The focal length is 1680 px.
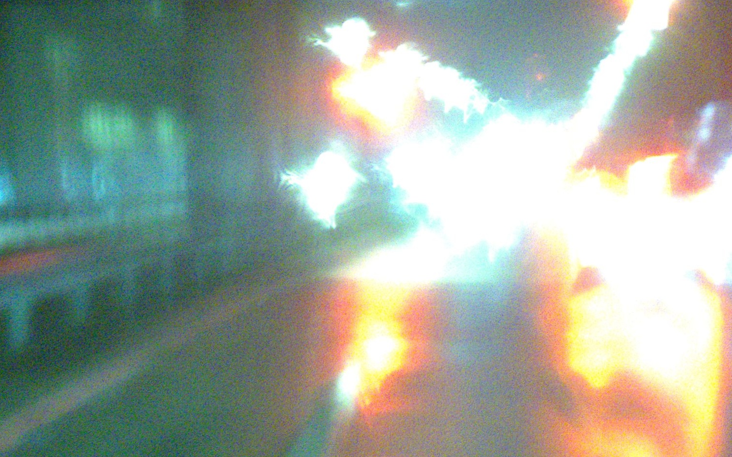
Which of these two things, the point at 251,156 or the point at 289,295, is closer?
the point at 289,295

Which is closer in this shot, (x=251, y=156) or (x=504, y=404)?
(x=504, y=404)

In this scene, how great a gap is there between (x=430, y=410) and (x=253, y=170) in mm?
16825

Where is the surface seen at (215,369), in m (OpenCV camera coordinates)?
(-1.19, 1.11, 13.32)

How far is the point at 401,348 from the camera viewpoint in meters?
15.6

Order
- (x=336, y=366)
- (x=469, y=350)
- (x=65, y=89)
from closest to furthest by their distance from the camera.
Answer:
(x=336, y=366) < (x=469, y=350) < (x=65, y=89)

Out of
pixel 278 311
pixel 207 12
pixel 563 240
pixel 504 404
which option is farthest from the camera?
pixel 207 12

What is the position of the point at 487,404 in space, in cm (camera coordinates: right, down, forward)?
(83, 120, 1147)

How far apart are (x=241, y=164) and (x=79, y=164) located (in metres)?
46.2

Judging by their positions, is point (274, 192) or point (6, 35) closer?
point (274, 192)

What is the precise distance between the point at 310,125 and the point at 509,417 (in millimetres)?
22177

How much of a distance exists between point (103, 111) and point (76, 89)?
1494 millimetres

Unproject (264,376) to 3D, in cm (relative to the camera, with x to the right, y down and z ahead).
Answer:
(-79, 114, 1302)

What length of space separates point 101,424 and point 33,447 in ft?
3.75

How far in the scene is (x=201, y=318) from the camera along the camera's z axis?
55.4 feet

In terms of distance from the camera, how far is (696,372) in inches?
910

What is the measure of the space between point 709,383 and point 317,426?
13.7 metres

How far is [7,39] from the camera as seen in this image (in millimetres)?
78041

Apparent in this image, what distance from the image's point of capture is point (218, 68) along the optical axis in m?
27.7

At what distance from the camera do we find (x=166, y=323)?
15.9 meters

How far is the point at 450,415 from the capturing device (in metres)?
11.0

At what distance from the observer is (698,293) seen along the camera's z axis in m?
23.1

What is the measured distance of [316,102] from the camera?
111 feet
